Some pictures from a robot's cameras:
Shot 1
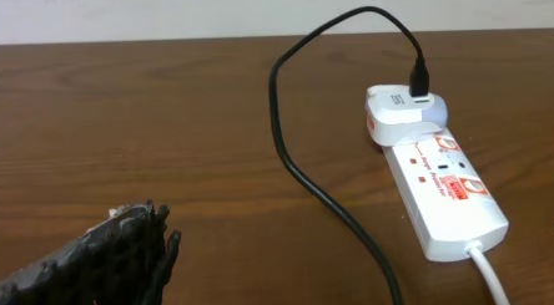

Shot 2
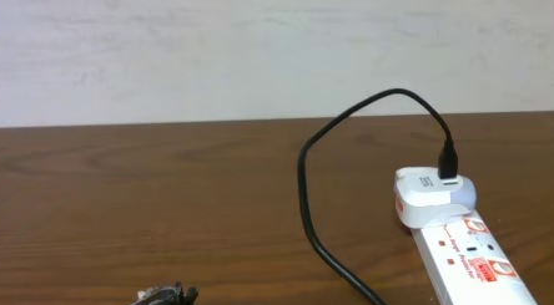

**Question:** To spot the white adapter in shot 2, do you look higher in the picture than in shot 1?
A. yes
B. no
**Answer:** B. no

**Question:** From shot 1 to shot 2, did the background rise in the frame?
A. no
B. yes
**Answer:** A. no

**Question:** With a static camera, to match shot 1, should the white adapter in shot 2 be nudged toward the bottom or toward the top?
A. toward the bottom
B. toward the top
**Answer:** B. toward the top

